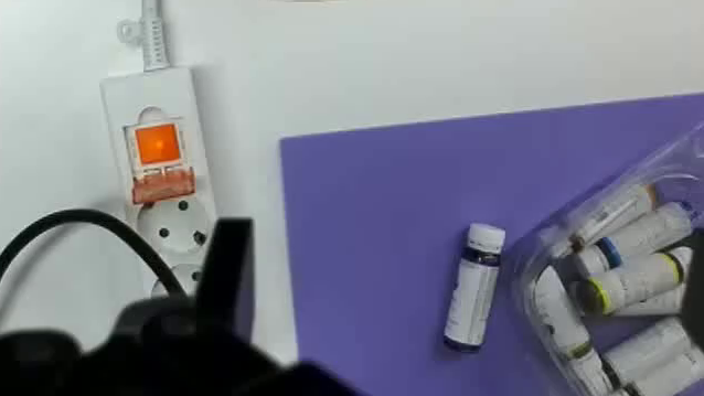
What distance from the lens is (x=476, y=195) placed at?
1.675 ft

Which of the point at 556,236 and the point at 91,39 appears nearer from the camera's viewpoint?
the point at 91,39

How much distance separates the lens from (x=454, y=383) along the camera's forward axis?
1.728 feet

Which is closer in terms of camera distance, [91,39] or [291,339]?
[91,39]

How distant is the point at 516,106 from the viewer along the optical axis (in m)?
0.507

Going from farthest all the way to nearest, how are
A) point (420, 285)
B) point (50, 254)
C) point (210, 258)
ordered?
point (420, 285)
point (50, 254)
point (210, 258)

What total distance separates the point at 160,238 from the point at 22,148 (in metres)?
0.094

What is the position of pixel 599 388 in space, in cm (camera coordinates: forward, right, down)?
(50.7, 15.1, 11.6)

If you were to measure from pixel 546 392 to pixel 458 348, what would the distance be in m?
0.078

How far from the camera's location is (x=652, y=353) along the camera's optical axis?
1.666 ft

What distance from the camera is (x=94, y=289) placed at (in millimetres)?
475

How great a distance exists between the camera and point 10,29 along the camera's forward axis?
0.441m

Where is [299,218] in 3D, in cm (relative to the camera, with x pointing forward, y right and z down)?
(49.2, -3.2, 1.3)

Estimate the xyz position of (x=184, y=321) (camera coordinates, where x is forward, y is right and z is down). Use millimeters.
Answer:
(116, -24, 18)

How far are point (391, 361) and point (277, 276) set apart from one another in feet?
0.301

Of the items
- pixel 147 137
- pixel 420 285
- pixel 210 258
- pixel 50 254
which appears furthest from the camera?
pixel 420 285

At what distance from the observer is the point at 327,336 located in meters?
0.507

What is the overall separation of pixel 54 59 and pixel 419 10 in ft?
0.703

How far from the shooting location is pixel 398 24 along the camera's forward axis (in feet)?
1.586

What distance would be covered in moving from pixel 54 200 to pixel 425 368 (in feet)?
0.820

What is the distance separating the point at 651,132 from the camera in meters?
0.526

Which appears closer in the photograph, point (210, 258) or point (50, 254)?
point (210, 258)

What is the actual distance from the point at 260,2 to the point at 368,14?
6.4cm
